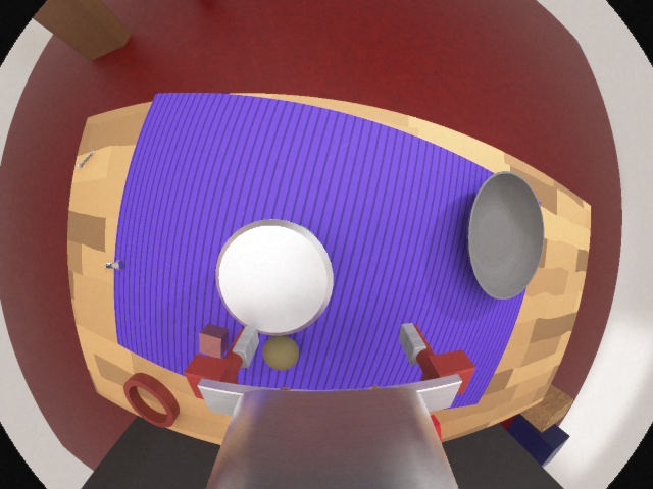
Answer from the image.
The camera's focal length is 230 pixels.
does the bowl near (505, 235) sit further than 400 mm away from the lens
no
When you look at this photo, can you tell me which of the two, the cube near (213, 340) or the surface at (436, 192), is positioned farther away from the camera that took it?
The surface at (436, 192) is the more distant one.
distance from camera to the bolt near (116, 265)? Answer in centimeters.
Roughly 21.1 cm.
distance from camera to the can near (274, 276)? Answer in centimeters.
I'd estimate 13.2 cm.
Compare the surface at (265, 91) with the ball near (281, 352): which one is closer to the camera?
The ball near (281, 352) is closer.
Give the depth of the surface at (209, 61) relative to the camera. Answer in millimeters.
Roughly 868 mm from the viewpoint.
